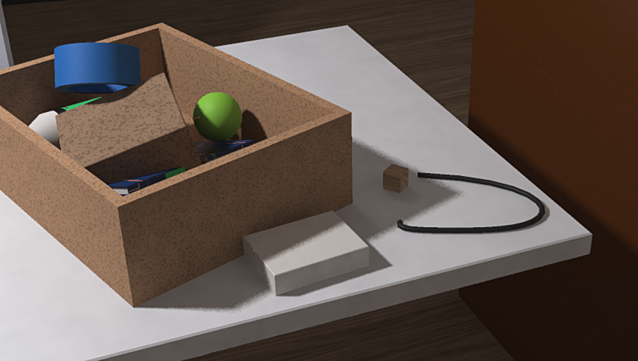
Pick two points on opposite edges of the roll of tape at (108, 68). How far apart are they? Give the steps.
Actual size: about 10.1 cm
Endpoints: (55, 68), (140, 68)
Apparent size = 140 - 55 = 85 px
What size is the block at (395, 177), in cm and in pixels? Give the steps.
Actual size: about 3.1 cm
Endpoints: (383, 175), (408, 181)
Apparent size = sqrt((408 - 383)^2 + (181 - 175)^2) = 26 px
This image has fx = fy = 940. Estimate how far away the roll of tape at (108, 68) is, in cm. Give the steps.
Depth = focal length * actual size / apparent size = 940 * 10.1 / 85 = 111.7 cm
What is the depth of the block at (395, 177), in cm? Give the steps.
Depth = focal length * actual size / apparent size = 940 * 3.1 / 26 = 112.1 cm
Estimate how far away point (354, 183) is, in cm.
116.2
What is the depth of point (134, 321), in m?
0.939
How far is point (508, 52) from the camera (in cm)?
164.5
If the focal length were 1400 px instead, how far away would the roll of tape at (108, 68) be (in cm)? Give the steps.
Depth = focal length * actual size / apparent size = 1400 * 10.1 / 85 = 166.4 cm
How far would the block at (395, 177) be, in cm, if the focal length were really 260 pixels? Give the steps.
Depth = focal length * actual size / apparent size = 260 * 3.1 / 26 = 31.0 cm
